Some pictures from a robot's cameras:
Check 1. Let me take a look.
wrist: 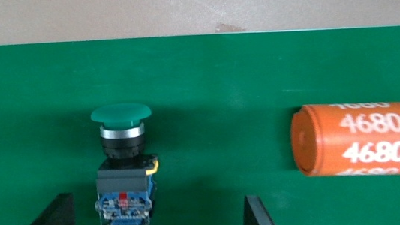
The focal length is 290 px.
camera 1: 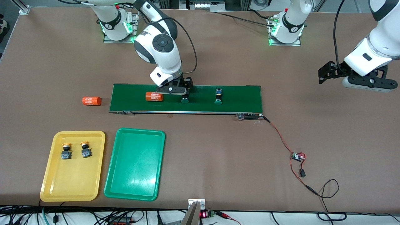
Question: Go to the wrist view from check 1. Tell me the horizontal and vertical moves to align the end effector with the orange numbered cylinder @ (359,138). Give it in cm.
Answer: 11.3 cm right; 3.5 cm up

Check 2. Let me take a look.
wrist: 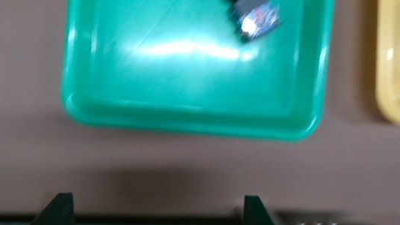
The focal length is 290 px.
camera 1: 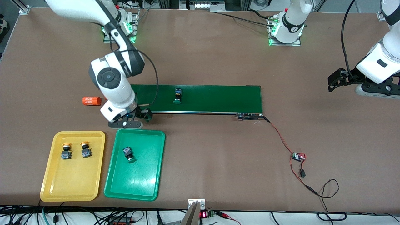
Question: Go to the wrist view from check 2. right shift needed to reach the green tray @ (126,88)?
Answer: no

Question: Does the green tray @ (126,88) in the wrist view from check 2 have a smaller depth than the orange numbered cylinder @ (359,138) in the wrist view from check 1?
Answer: no

